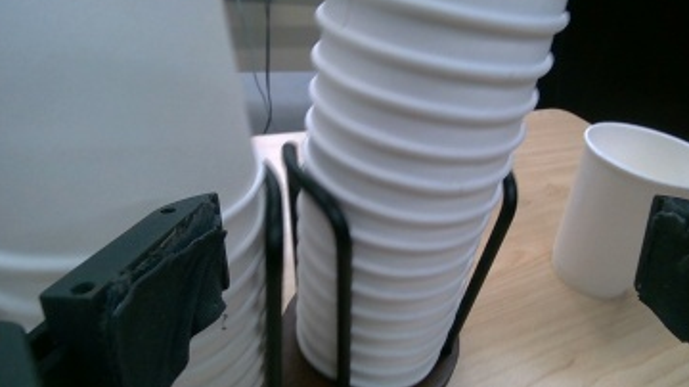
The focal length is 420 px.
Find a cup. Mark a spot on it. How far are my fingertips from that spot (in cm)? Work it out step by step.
Where the fingertips would meet: pixel (423, 228), depth ~ 11.4 cm
Cup: pixel (621, 167), depth ~ 25.0 cm
Ahead = object depth - fingertip depth = 25.0 - 11.4 = 13.6 cm
Right of the fingertips ~ 13.1 cm
Down from the fingertips ~ -2.8 cm
Straight-line distance = sqrt(ahead**2 + right**2 + down**2) = sqrt(13.6**2 + 13.1**2 + (-2.8)**2) = 19.1 cm
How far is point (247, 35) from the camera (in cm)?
142.5
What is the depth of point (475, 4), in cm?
11.3
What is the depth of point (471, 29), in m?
0.117
